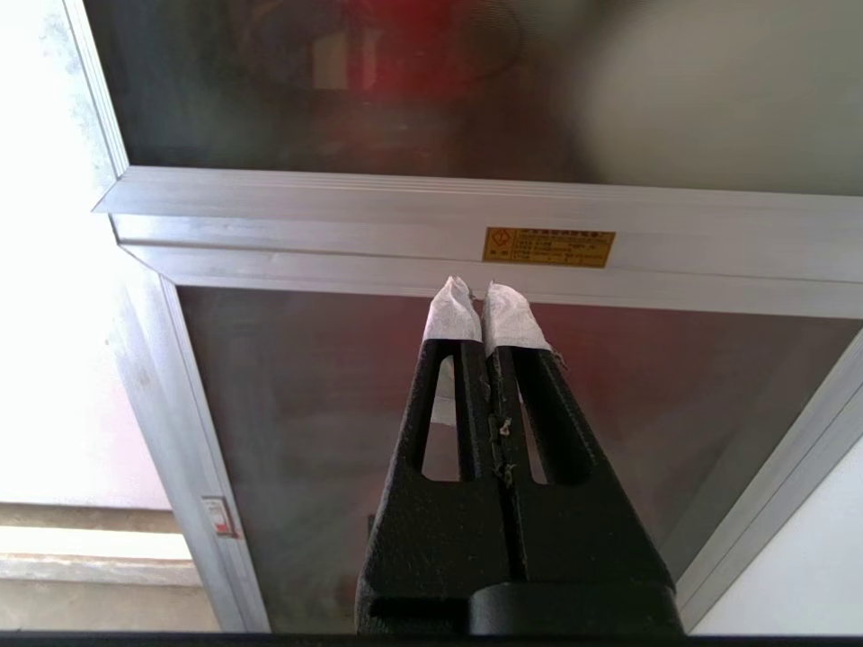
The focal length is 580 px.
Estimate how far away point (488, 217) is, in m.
0.378
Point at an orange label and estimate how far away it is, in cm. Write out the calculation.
Location: (548, 245)
Edge pixels: (484, 245), (611, 250)
Size in the image = √((611 − 484)² + (250 − 245)²) = 127 px
Physical size ≈ 8.7 cm
Depth = focal length × physical size ÷ size in the image = 580 × 8.7 ÷ 127 = 39.7 cm
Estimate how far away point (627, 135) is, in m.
0.352
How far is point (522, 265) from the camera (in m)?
0.401
